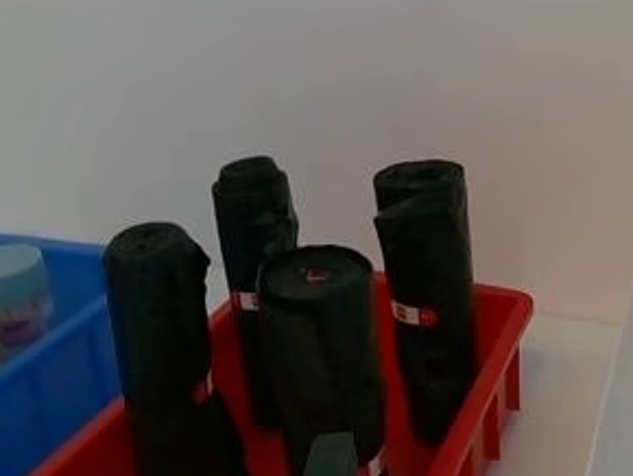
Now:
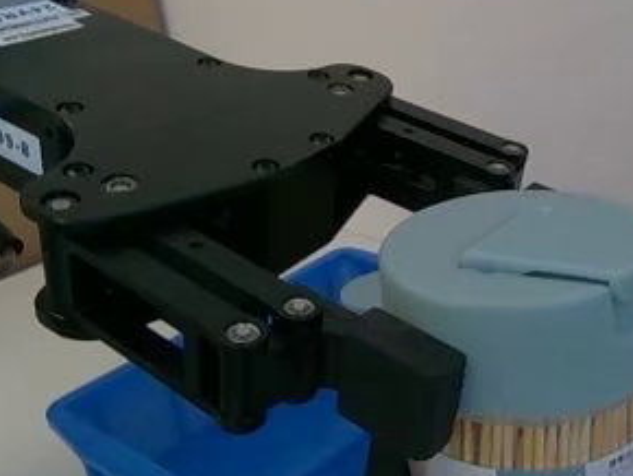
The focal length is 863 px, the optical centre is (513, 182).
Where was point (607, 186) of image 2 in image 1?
[244, 146]
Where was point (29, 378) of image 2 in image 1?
out of view
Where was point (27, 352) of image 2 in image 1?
out of view
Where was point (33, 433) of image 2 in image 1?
out of view
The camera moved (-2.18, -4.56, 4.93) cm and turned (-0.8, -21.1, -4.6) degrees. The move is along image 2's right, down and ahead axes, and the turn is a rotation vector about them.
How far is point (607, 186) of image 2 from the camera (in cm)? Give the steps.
Match in image 1: (244, 146)
Lens distortion: small
Without the rotation = (244, 146) rotated by (0.8, 21.1, 4.6) degrees = (574, 128)
Parallax in y = 128 - 186 = -58 px
Pixels from centre = 128 - 182 = -54 px
Depth = (focal length * move down - pixels from centre * move ahead) / parallax = (863 * (-4.56) - (-54) * 4.93) / (-58) = (-3935.28 - (-266.22)) / (-58) = -3669.06 / (-58) = 63.3 cm
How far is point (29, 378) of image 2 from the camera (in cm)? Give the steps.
Match in image 1: out of view, so can't triangulate
Depth by eye ≈ 63.4 cm
